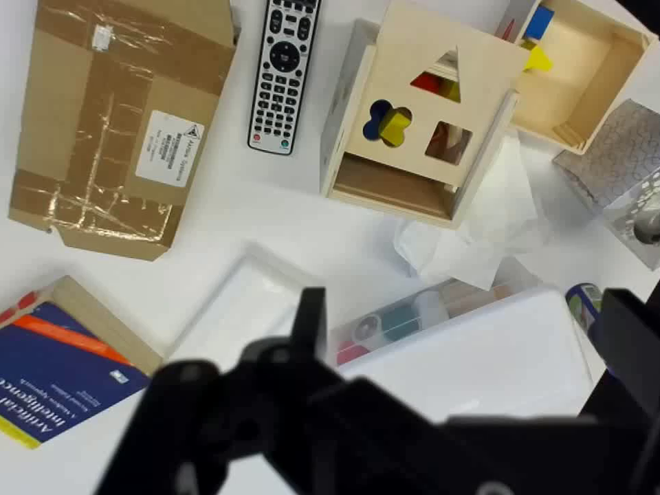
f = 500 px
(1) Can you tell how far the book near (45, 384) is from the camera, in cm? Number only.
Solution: 71.9
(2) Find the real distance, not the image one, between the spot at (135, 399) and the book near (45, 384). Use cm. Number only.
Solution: 12.2
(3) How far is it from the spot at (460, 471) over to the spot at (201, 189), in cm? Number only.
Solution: 58.2
